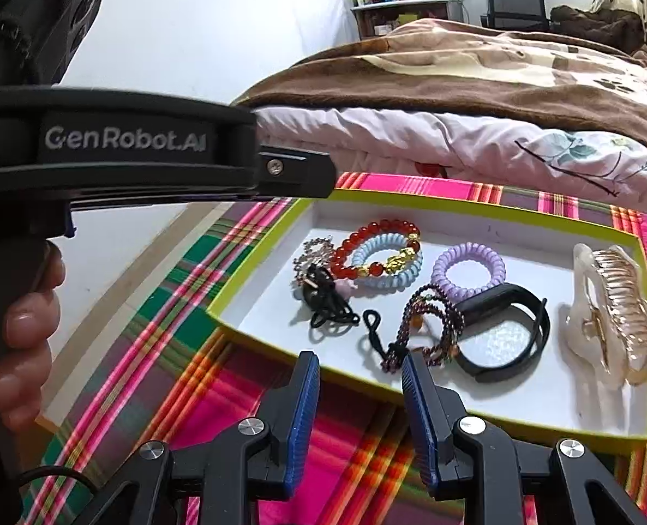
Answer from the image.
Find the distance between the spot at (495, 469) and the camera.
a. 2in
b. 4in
a. 2in
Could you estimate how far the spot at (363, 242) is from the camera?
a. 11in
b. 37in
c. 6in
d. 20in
a. 11in
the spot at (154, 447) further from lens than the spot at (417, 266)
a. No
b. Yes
a. No
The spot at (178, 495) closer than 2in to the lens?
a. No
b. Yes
a. No
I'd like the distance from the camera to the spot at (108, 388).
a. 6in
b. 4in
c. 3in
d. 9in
d. 9in
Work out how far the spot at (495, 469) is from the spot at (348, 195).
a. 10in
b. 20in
a. 10in
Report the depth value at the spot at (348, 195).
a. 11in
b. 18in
a. 11in
